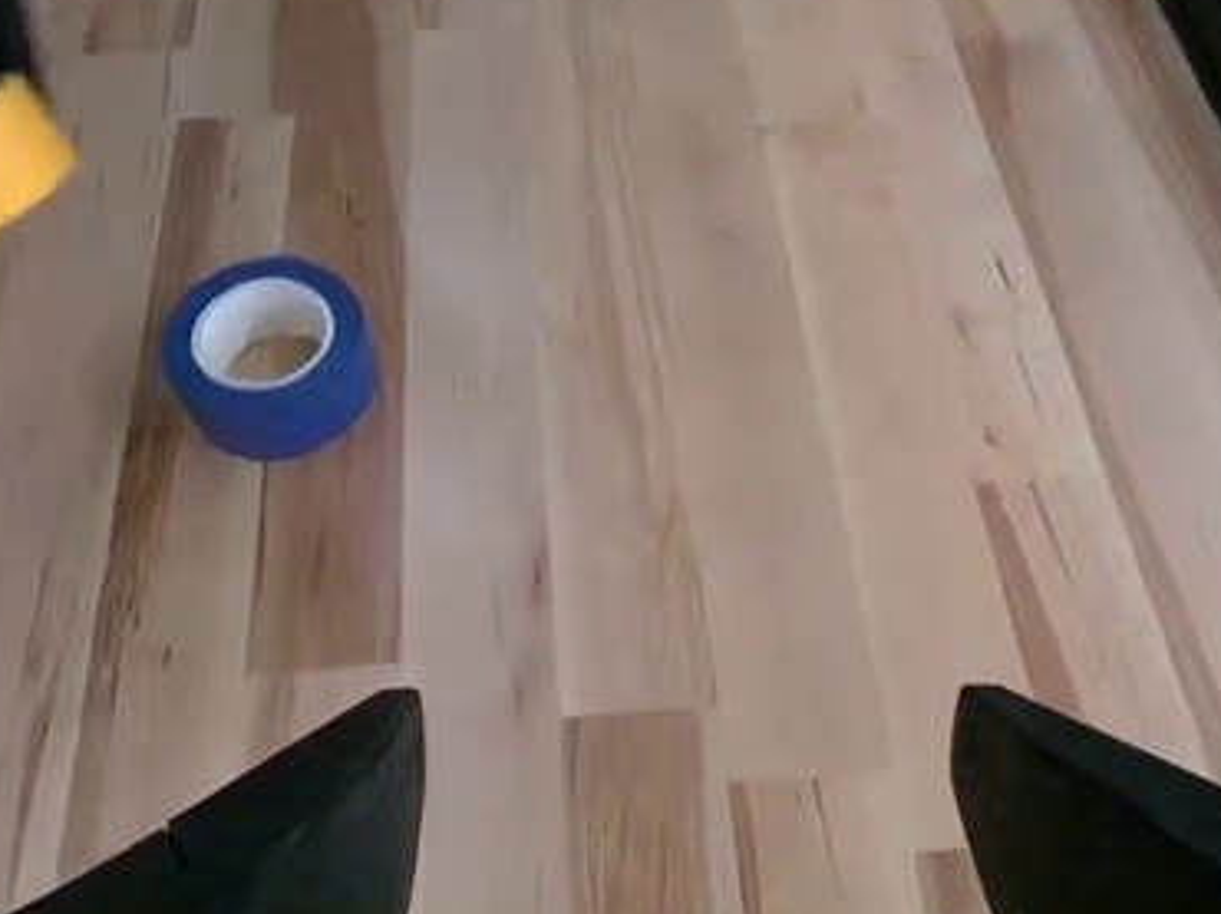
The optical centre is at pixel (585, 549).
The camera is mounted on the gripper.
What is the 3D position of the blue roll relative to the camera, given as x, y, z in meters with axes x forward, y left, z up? (0.321, 0.100, 0.038)
